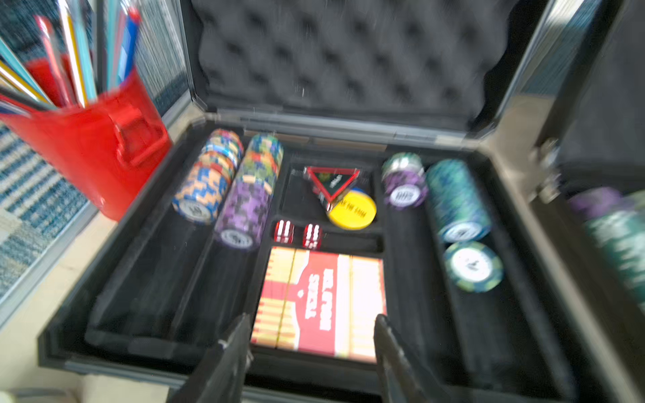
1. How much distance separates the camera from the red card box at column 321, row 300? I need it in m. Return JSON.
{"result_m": 0.164}
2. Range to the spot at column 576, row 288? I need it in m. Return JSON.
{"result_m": 0.208}
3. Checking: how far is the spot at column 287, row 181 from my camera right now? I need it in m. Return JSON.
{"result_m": 0.246}
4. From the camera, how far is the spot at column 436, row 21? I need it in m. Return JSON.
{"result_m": 0.203}
